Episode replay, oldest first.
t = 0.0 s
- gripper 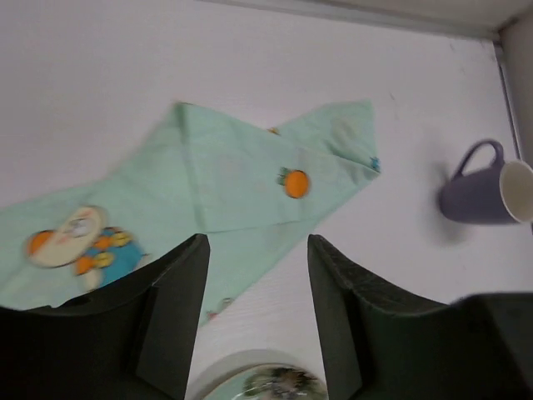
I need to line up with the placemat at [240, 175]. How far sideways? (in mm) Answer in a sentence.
To be in line with the placemat at [240, 175], the fingertips should slide 26 millimetres left.
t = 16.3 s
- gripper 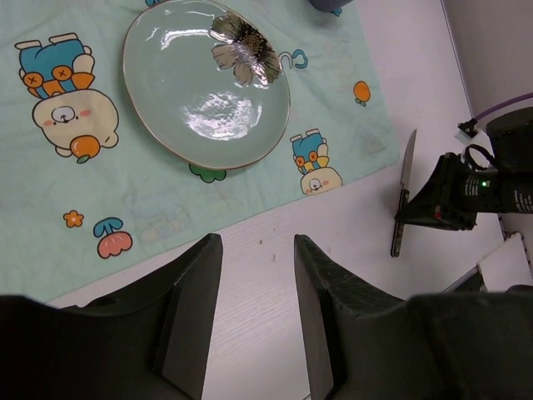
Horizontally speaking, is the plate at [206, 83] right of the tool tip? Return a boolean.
False
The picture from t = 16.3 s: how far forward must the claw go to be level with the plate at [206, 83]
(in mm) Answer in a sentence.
Projected onto the approach axis, the distance from the fingertips to the plate at [206, 83] comes to 267 millimetres.
